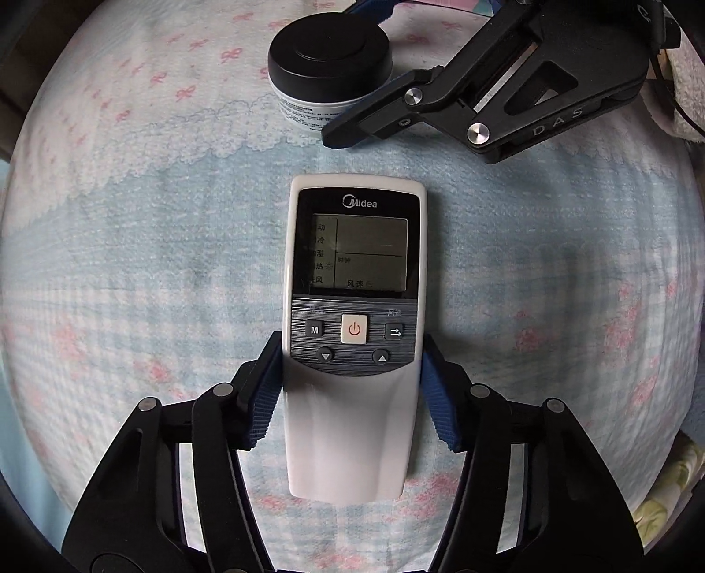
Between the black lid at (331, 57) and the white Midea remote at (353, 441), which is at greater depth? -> white Midea remote
